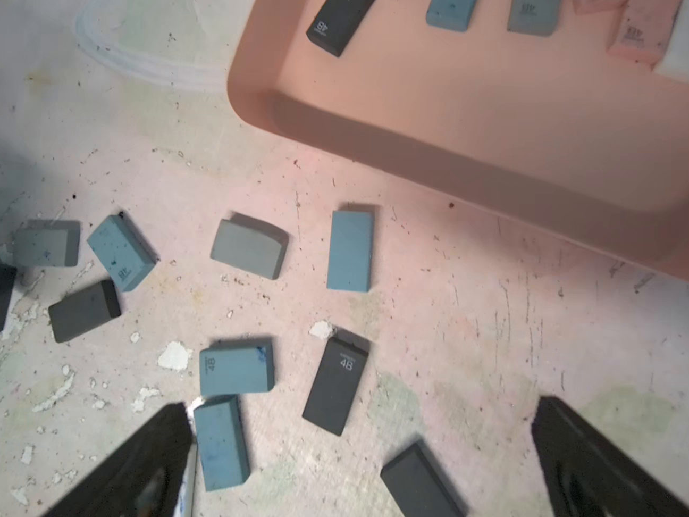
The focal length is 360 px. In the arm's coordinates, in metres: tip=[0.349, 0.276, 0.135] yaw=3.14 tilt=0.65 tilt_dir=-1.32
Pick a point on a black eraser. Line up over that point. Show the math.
Black eraser: pixel (349, 1)
Going straight down, the gripper lands at: (391, 336)
Gap right in the picture ≈ -0.023 m
Gap up in the picture ≈ 0.195 m
Picture right, in the arm's axes = (cos(yaw), sin(yaw)) = (cos(3.14), sin(3.14)) = (-1.000, 0.002)
Picture up, in the arm's axes = (-sin(yaw), cos(yaw)) = (-0.002, -1.000)
Move = gap right · picture right + gap up · picture up = -0.023 · (-1.000, 0.002) + 0.195 · (-0.002, -1.000) = (0.023, -0.195) m
Target = tip + move = (0.349, 0.276) + (0.023, -0.195) = (0.372, 0.081) m
Length of the move = √(0.023² + (-0.195)²) = 0.196 m
Lined up to begin with (within 0.02 m)? 0.196 ≥ 0.02, so no
